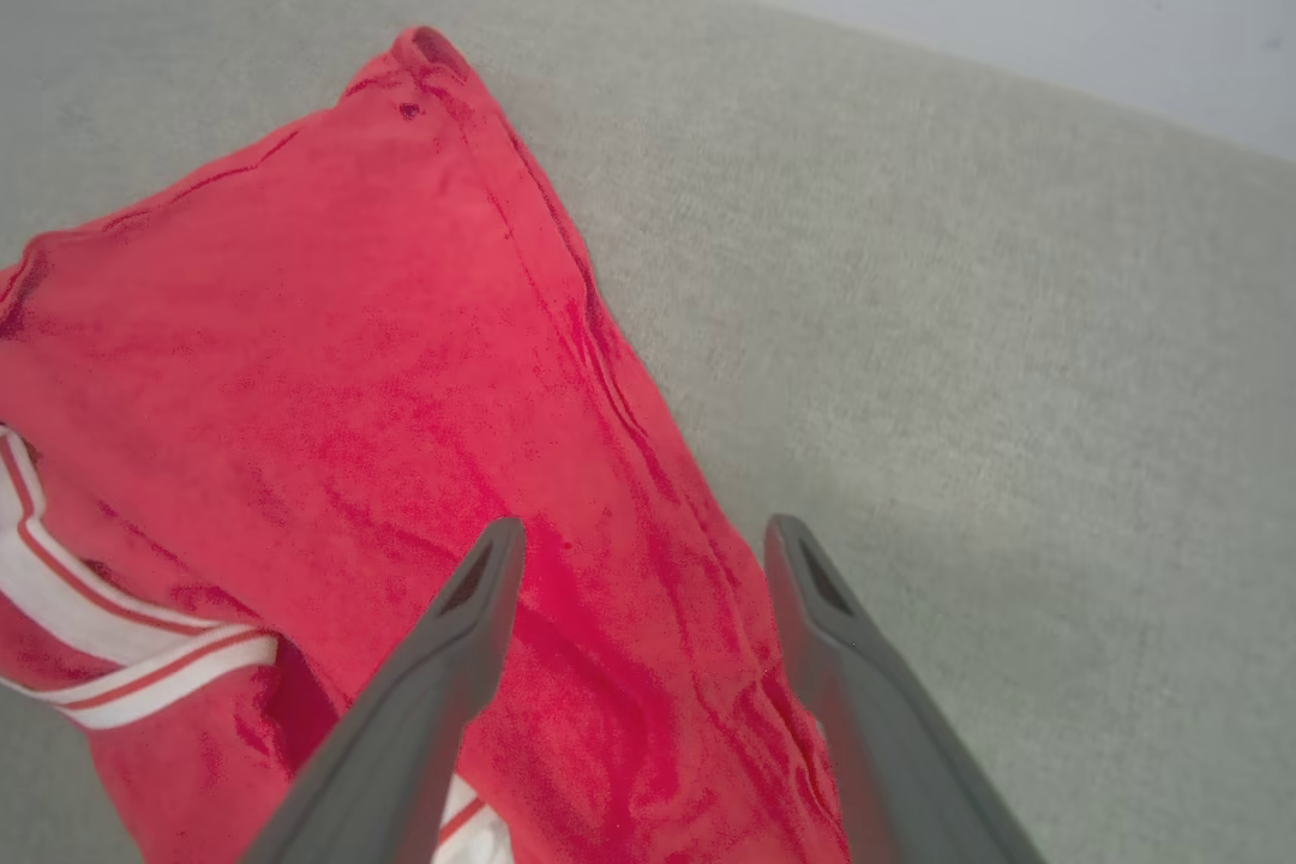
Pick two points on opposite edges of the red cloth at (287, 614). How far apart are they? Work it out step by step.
Actual size ≈ 21.0 cm
Edges: (71, 721), (673, 424)
Apparent size = √((673 − 71)² + (721 − 424)²) = 671 px
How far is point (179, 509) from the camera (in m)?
0.190
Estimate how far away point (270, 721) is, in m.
0.169
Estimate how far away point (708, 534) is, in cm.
18.7
